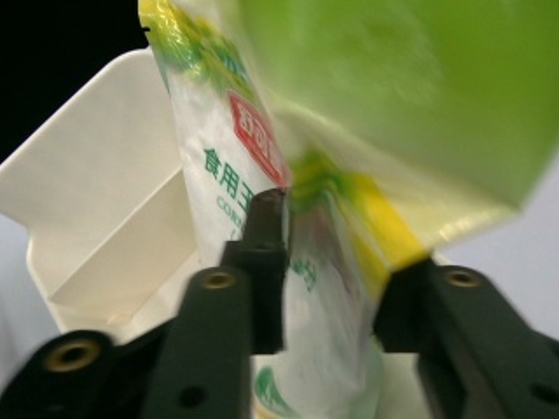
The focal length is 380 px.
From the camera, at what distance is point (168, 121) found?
251 mm

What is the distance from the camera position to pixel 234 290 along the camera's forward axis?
69 millimetres

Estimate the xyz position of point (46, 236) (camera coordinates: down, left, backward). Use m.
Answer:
(0.017, 0.145, -0.242)

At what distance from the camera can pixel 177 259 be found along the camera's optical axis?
24.9 cm

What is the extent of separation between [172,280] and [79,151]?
0.321 ft

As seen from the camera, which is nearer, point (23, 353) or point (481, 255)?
point (481, 255)

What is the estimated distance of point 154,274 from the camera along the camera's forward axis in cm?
24.3

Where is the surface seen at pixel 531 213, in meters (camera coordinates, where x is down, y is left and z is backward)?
(0.002, -0.137, -0.199)

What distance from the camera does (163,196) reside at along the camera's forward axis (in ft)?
0.69

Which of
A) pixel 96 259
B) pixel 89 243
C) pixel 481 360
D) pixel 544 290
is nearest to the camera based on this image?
pixel 481 360

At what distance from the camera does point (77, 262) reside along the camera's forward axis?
253mm

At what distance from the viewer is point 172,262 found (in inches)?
9.76

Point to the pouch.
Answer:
[311, 175]

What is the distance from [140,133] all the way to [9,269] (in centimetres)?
17.4

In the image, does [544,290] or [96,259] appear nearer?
[544,290]

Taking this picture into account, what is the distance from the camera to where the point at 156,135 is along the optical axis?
254mm

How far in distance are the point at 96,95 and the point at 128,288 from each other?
0.380 feet

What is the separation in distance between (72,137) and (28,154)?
2.4cm
